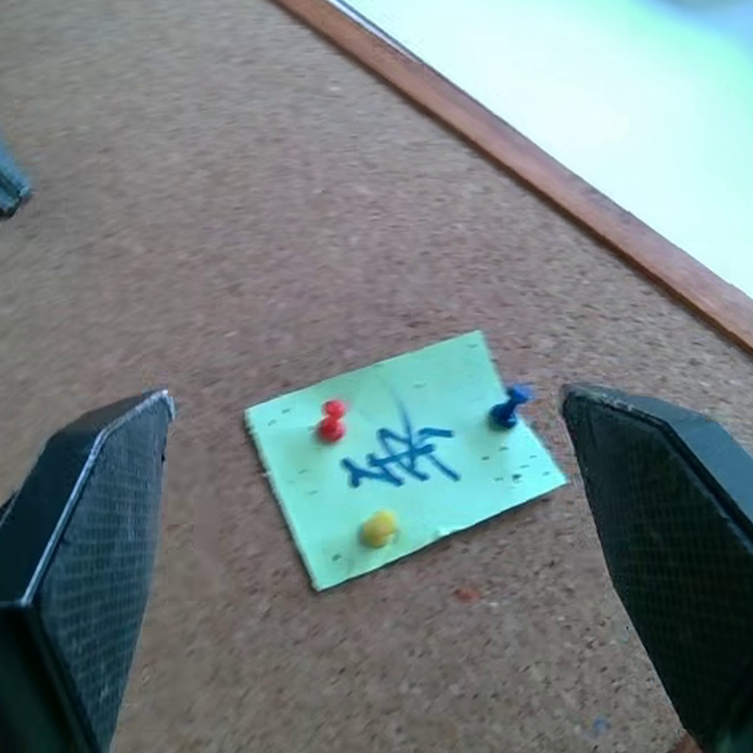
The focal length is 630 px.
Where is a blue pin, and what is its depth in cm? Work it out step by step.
Pixel: (504, 414)
Opposite edges: (496, 428), (521, 385)
Span in pixels = √((521 − 496)² + (428 − 385)²) = 50 px
Real span ≈ 1.4 cm
Depth = focal length × real span ÷ span in pixels = 630 × 1.4 ÷ 50 = 17.6 cm
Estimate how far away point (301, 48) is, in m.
0.27
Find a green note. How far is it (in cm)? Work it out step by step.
Pixel: (419, 454)
Opposite edges: (280, 502), (486, 415)
Span in pixels = √((486 − 280)² + (502 − 415)²) = 224 px
Real span ≈ 6.3 cm
Depth = focal length × real span ÷ span in pixels = 630 × 6.3 ÷ 224 = 17.7 cm
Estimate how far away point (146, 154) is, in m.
0.23
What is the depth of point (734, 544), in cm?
6.3
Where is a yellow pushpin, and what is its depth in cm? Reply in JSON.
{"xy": [379, 529], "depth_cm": 15.8}
